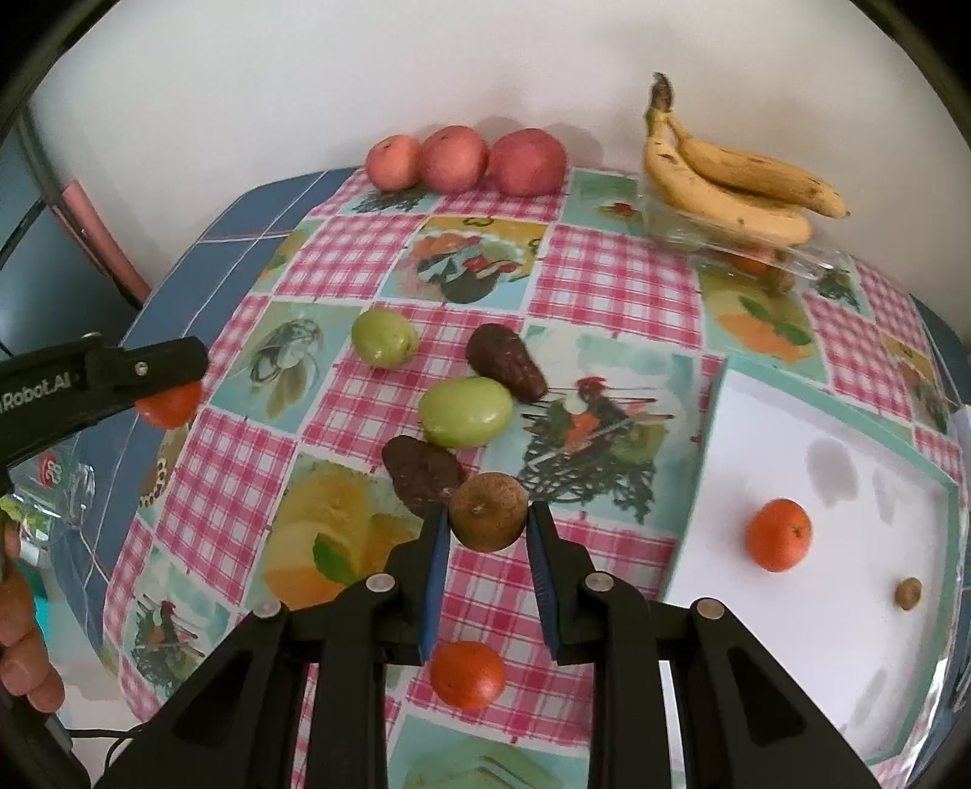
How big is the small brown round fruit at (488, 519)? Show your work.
Real size ≈ 2.5 cm
Edges: (488, 472), (488, 551)
Size in pixels = 551 − 472 = 79 px
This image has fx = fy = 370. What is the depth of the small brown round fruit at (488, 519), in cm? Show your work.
Depth = focal length × real size ÷ size in pixels = 370 × 2.5 ÷ 79 = 11.7 cm
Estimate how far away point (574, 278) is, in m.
0.260
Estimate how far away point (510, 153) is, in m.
0.286
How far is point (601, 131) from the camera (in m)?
0.308
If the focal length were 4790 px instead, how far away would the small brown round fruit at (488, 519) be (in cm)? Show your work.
Depth = focal length × real size ÷ size in pixels = 4790 × 2.5 ÷ 79 = 151.6 cm
